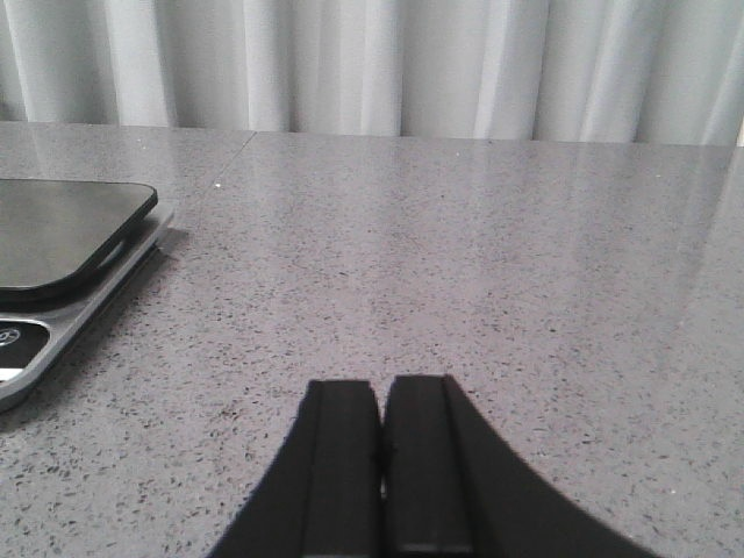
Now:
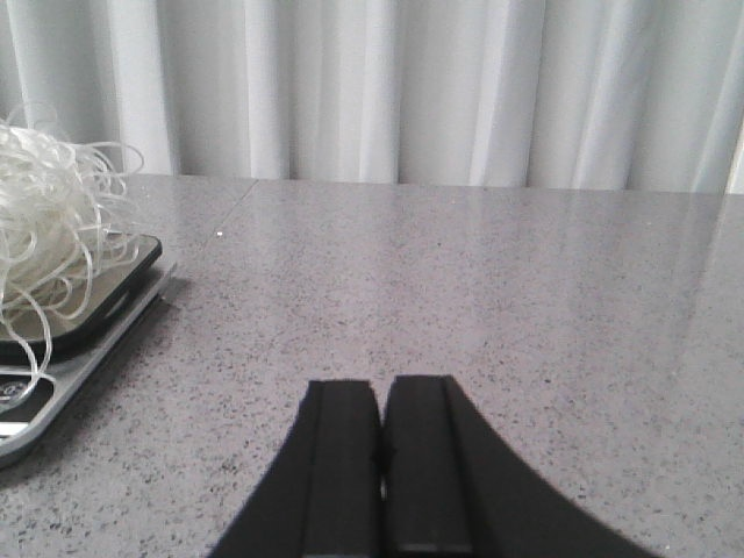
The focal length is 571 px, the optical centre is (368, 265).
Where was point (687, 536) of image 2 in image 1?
[694, 481]
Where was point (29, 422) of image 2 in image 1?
[24, 368]
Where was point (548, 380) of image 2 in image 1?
[552, 330]
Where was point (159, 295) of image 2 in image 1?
[156, 246]
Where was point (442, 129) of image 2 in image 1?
[446, 80]
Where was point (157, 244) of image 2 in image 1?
[152, 194]
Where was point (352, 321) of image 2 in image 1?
[354, 272]
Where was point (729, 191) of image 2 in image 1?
[740, 144]
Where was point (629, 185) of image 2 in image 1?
[638, 138]
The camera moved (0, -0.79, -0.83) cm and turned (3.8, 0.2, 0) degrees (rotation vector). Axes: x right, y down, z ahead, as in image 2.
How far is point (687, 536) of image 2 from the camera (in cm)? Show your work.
Match in image 1: (694, 481)
Lens distortion: small
Without the rotation = (694, 481) rotated by (-3.8, -0.2, 0) degrees = (700, 525)
Shift in x = 700 − 687 = 13 px
Pixels from centre = 700 − 368 = 332 px
Depth = (focal length × move right − pixels from centre × move ahead) / shift = (571 × 0 − 332 × (-0.83)) / 13 = (0 − (-275.56)) / 13 = 275.56 / 13 = 21.2 cm
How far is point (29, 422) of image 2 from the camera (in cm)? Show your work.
Match in image 1: (24, 368)
Lens distortion: small
Without the rotation = (24, 368) rotated by (-3.8, -0.2, 0) degrees = (16, 408)
Shift in y = 408 − 422 = -14 px
Pixels from centre = 408 − 265 = 143 px
Depth = (focal length × move down − pixels from centre × move ahead) / shift = (571 × (-0.79) − 143 × (-0.83)) / (-14) = (-451.09 − (-118.69)) / (-14) = -332.4 / (-14) = 23.7 cm
